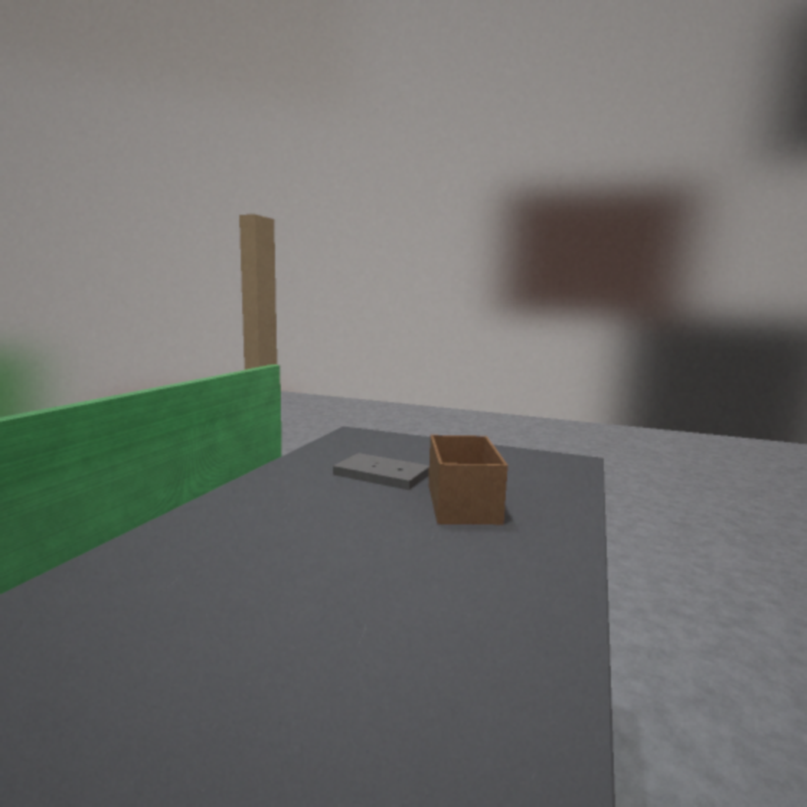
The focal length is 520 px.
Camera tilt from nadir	78°
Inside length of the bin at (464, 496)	5in
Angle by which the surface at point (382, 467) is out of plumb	89°
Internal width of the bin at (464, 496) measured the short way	3in
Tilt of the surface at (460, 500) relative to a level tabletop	90°
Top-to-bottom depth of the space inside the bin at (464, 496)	3in
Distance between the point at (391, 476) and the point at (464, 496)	6in
